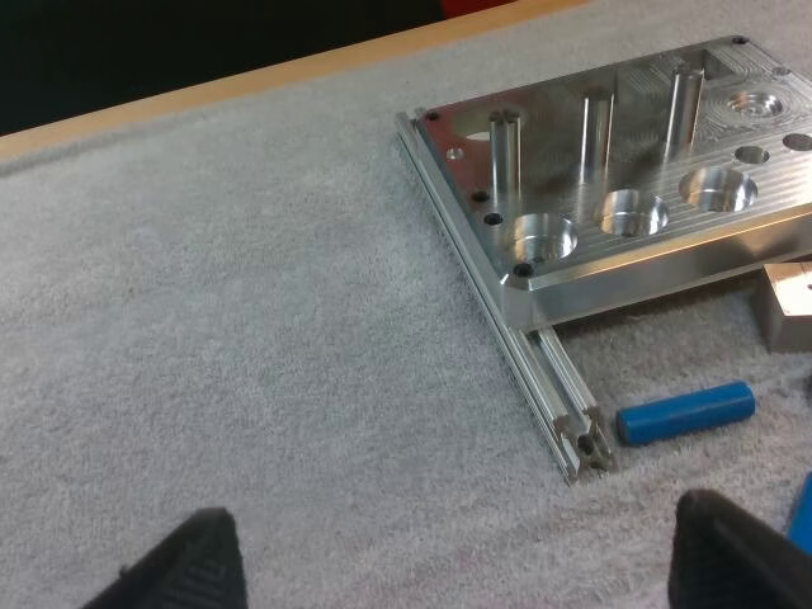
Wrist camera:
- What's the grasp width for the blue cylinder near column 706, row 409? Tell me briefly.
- 18 millimeters or so.
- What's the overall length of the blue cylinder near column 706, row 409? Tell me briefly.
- Around 68 millimeters, longest side.
